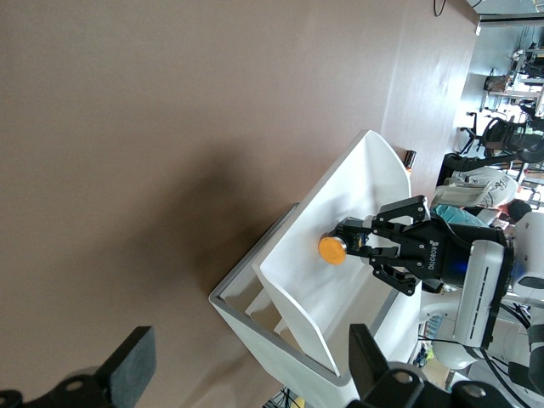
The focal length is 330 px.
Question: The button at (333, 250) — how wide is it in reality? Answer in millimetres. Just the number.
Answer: 36

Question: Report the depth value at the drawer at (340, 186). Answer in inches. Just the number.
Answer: 17.0

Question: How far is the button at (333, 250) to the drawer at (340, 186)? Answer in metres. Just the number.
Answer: 0.084

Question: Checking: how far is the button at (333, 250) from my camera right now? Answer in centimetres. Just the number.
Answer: 42.0

